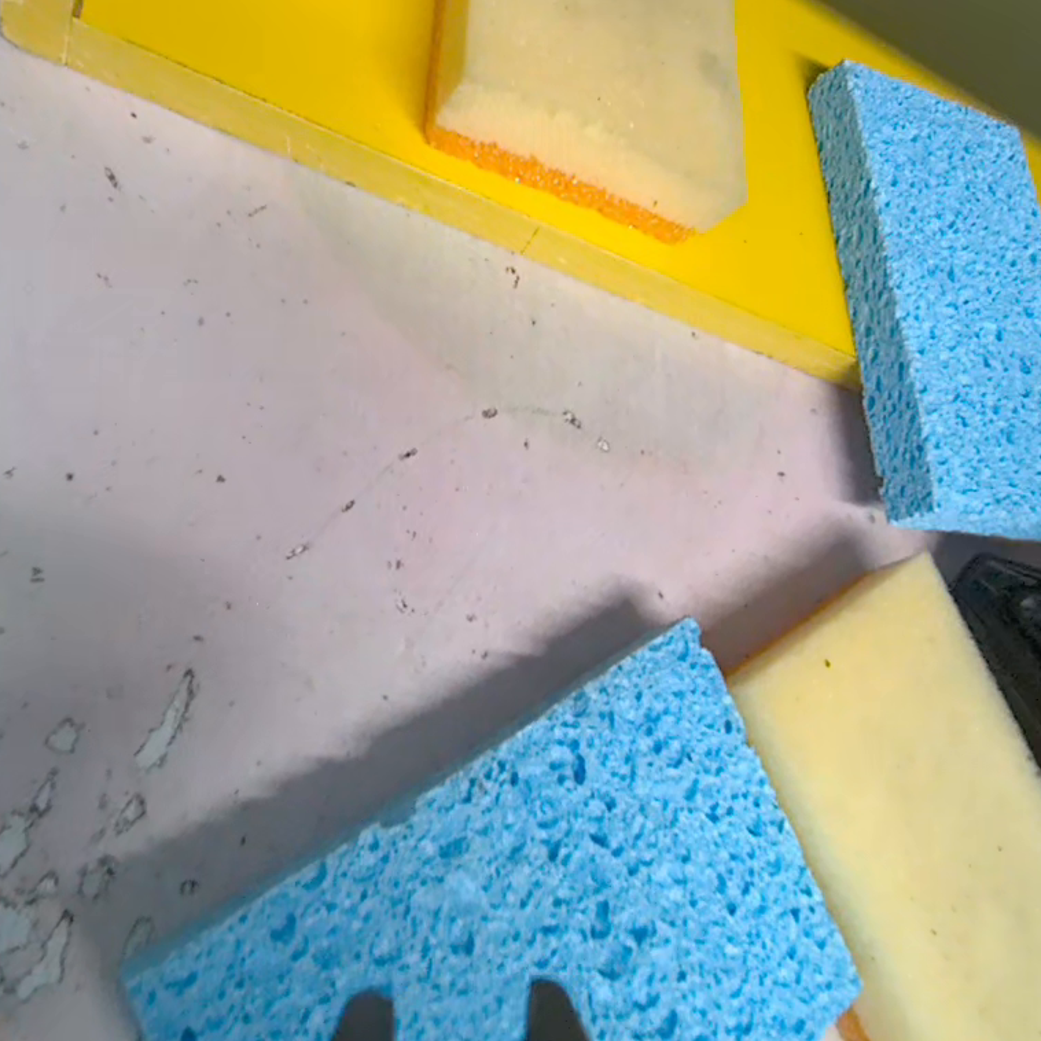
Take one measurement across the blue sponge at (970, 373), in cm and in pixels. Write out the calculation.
Actual span ≈ 11.9 cm
Edge pixels: (900, 82), (1010, 537)
Span in the image = √((1010 - 900)² + (537 - 82)²) = 468 px
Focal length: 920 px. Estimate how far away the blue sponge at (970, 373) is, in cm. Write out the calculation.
Distance = focal length · actual span / span in the image = 920 · 11.9 / 468 = 23.4 cm
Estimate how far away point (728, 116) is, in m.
0.206
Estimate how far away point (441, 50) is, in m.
0.193
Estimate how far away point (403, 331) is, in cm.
19.5
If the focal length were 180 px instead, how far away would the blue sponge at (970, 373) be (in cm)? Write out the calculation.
Distance = focal length · actual span / span in the image = 180 · 11.9 / 468 = 4.6 cm
